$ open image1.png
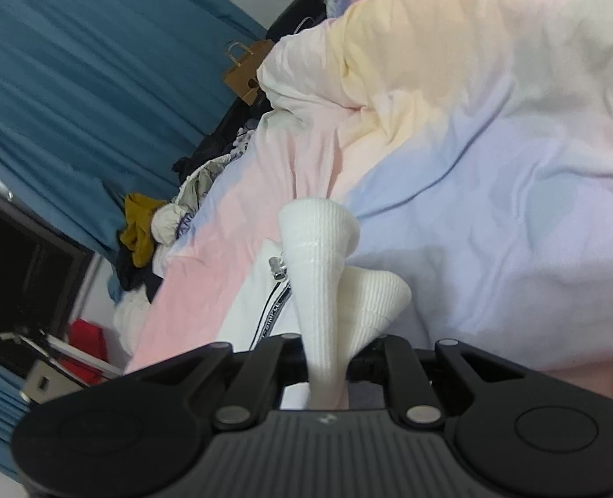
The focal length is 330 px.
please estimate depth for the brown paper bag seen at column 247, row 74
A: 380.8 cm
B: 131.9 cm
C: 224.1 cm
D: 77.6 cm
B
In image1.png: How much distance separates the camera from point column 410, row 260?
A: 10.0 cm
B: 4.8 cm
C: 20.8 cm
C
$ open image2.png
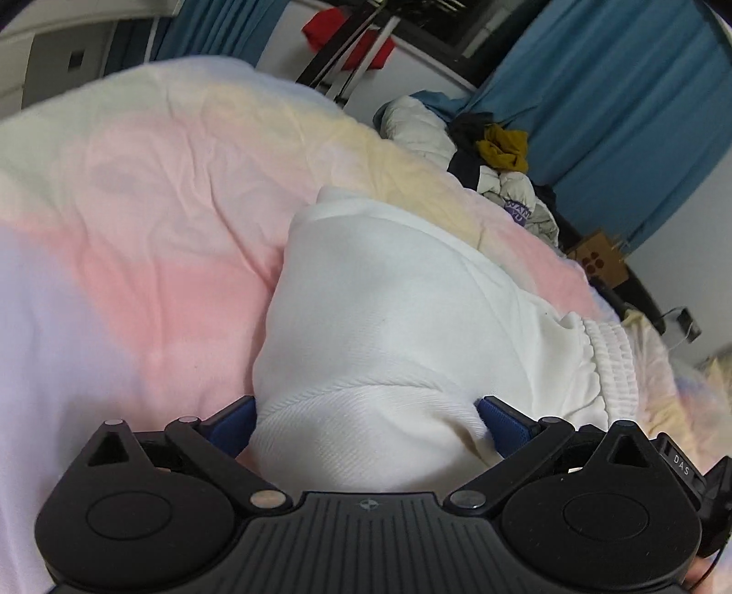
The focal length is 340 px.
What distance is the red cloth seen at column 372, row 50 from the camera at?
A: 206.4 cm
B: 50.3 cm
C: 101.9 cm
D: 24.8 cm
C
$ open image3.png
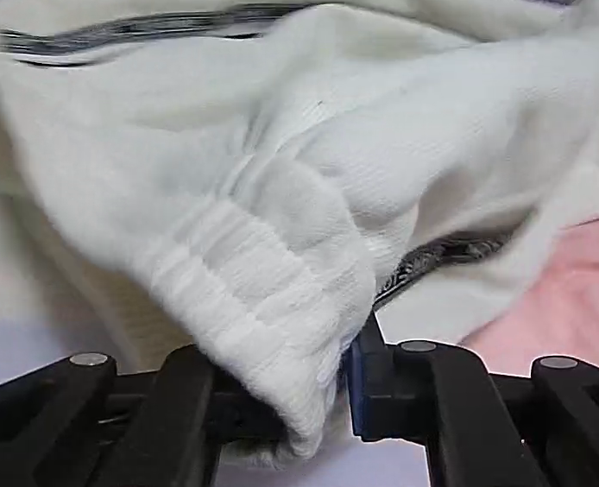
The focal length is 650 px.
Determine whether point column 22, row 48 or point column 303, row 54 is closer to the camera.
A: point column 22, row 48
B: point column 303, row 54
A
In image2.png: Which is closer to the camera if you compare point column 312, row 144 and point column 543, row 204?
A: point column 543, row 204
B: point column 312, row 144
B
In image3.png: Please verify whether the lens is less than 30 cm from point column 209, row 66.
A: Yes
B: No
B
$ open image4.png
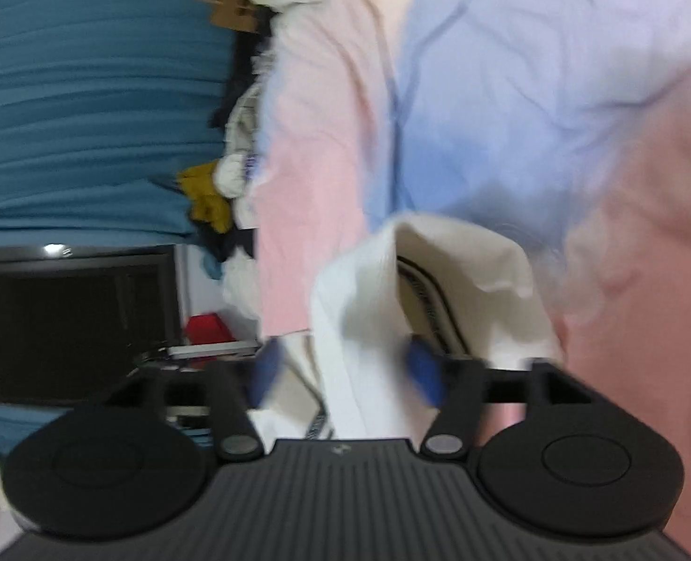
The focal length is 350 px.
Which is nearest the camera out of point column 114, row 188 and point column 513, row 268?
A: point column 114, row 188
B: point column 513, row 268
B
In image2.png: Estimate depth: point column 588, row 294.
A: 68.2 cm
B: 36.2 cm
A
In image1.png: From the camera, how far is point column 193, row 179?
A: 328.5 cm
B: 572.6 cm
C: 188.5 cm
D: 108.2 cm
D
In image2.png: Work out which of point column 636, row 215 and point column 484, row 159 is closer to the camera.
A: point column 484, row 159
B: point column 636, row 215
A
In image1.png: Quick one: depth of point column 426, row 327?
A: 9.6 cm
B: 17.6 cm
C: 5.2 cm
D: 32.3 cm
B
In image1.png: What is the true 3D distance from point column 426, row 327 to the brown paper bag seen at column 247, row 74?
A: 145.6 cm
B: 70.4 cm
A
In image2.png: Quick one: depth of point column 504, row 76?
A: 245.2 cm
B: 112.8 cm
B
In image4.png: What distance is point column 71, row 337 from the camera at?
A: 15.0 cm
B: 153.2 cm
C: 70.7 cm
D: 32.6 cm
B
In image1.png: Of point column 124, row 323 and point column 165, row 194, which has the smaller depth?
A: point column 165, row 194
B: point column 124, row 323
B
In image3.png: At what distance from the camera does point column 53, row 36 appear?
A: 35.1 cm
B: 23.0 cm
A
